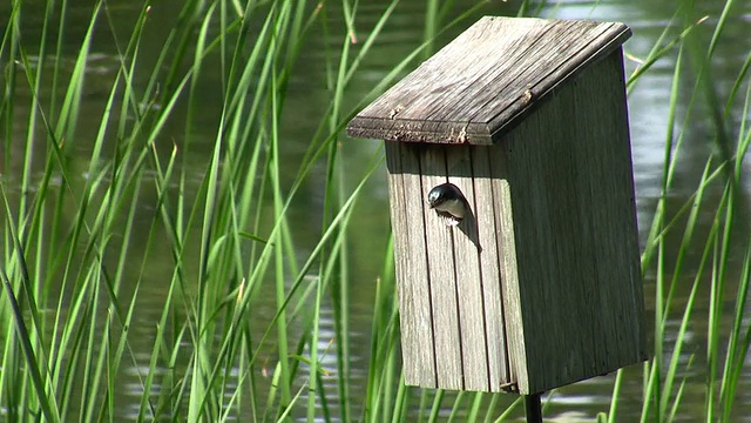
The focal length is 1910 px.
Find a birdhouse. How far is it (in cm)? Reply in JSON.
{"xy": [513, 207], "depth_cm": 184.9}
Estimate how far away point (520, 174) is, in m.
1.865
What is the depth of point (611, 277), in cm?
196.2
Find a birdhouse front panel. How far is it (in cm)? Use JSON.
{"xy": [454, 268], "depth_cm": 191.2}
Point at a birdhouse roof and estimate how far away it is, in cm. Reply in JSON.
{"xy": [486, 80], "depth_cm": 188.2}
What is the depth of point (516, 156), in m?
1.860
